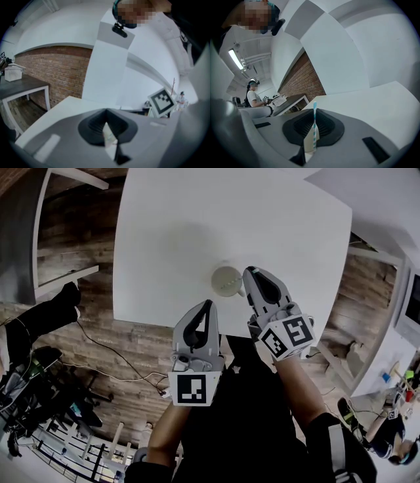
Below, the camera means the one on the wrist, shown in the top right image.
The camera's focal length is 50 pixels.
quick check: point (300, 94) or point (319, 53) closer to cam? point (319, 53)
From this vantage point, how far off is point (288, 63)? 0.869 metres
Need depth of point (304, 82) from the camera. 1.012 metres
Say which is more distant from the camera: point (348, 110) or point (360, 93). point (360, 93)
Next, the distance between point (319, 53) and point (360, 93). 0.462 metres
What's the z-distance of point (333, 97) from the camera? 0.429 metres
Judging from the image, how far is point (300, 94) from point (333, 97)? 0.996 metres
